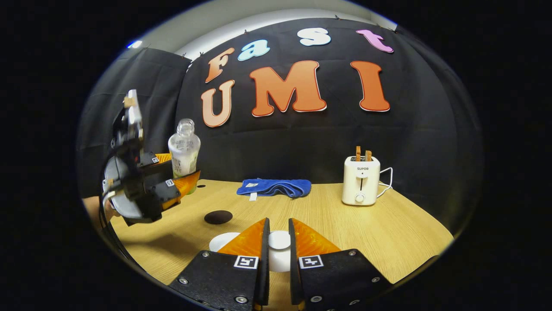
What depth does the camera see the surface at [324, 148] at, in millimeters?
594
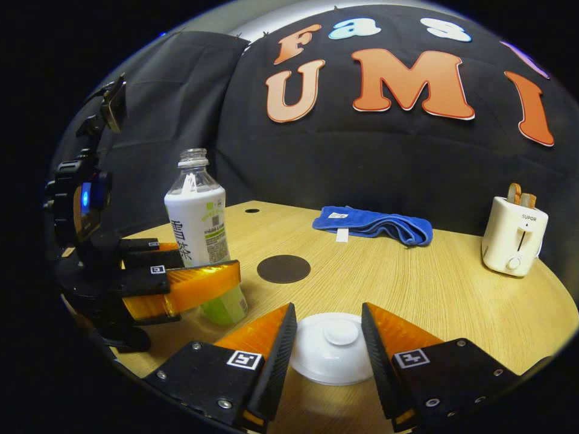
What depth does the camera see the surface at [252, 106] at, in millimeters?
772
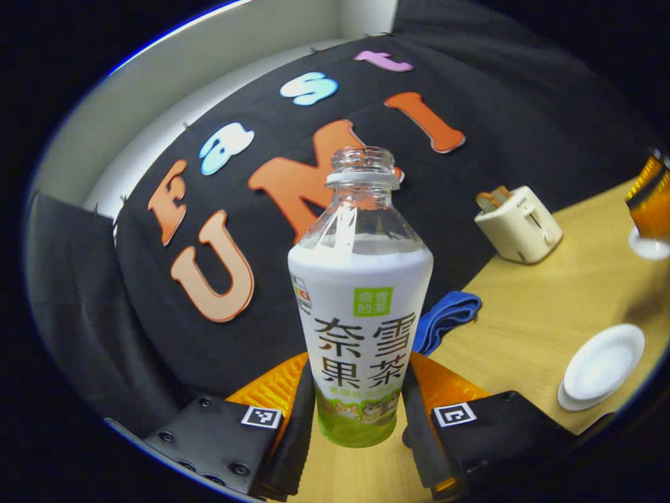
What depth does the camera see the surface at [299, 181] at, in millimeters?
543
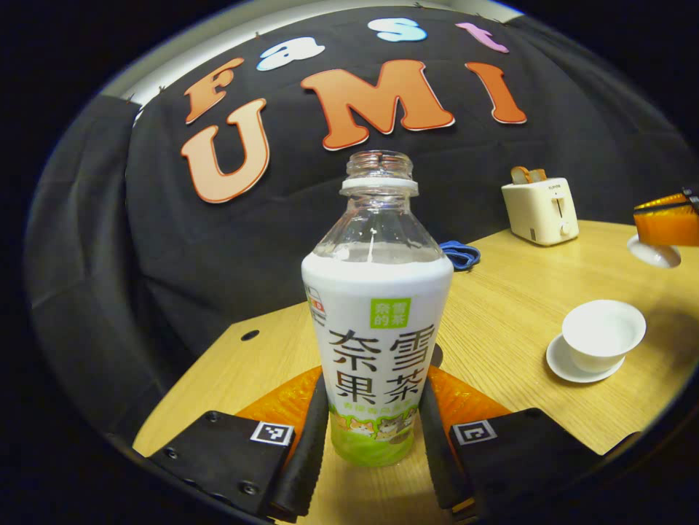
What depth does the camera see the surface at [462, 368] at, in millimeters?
196
